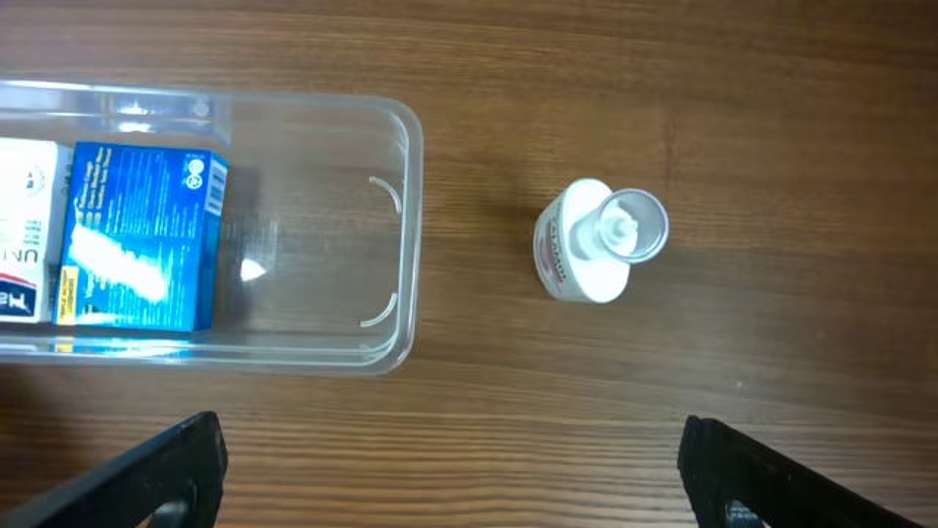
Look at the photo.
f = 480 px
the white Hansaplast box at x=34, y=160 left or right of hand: Left.
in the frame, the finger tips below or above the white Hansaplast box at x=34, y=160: Below.
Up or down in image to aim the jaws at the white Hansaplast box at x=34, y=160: Up.
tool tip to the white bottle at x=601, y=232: 12.4 centimetres.
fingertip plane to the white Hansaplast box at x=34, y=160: 20.1 centimetres.
